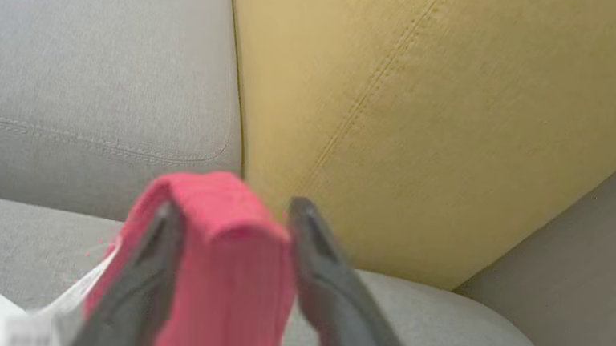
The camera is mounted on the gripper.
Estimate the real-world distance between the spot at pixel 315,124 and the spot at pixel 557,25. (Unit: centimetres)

18.9

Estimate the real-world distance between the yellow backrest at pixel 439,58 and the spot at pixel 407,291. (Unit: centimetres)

20.8

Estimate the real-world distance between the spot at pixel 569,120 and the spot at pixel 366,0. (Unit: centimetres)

19.3

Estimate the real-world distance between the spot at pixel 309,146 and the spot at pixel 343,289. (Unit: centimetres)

30.7

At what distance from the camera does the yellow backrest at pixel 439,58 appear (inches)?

12.3

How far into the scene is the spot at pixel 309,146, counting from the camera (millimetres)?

387

